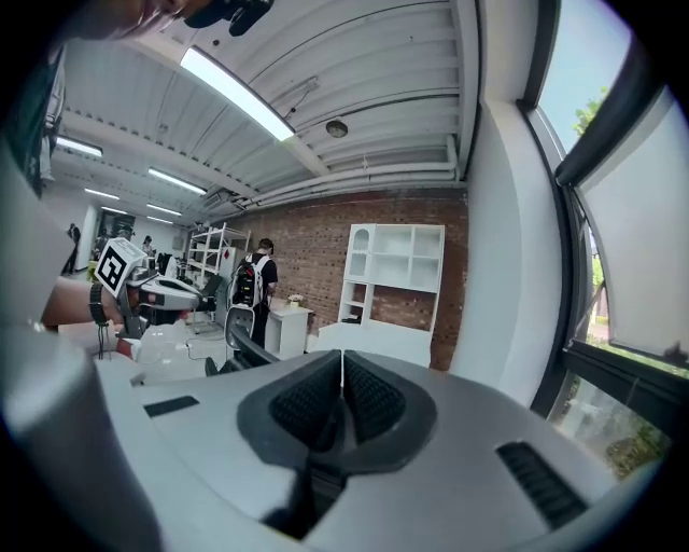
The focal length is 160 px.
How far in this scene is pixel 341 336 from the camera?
1.491 meters

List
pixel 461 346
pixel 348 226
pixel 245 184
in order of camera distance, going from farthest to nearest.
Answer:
pixel 245 184 → pixel 348 226 → pixel 461 346

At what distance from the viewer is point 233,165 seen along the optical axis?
2.168 meters

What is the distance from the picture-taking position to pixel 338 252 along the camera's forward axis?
2.220 metres

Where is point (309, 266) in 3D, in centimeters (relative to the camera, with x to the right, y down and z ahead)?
(-53.4, -7.9, 243.0)

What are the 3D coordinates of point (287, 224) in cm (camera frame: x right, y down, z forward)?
(-101.2, -84.5, 275.2)

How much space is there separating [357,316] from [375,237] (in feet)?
3.118

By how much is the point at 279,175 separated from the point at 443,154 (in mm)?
2512

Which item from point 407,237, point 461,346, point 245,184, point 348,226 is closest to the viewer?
point 461,346

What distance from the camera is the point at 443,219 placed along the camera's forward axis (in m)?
1.635

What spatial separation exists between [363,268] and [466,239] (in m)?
1.190

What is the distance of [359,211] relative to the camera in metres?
2.137

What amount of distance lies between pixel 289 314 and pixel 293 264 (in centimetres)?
95.4

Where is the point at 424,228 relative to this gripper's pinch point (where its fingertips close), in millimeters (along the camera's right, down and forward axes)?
(785, -481, 1349)

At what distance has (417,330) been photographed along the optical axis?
1.656 meters

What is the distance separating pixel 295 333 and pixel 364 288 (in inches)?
42.86

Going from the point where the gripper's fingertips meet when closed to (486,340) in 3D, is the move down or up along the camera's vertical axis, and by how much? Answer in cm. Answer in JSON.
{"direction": "down", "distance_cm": 36.4}

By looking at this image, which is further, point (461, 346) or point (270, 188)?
point (270, 188)

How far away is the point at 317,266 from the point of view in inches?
93.17

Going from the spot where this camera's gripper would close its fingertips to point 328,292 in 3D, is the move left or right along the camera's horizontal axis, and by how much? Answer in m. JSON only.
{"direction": "left", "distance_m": 0.212}

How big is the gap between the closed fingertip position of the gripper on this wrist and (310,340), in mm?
2436

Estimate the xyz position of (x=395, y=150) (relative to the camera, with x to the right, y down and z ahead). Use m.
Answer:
(0.619, -1.475, 1.651)

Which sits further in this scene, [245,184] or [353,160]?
[245,184]

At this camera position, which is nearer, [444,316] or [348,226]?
[444,316]

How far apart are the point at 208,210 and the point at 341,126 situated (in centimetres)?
450.5

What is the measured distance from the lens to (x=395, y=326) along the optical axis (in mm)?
1761

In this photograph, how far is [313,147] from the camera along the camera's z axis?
1.796 meters
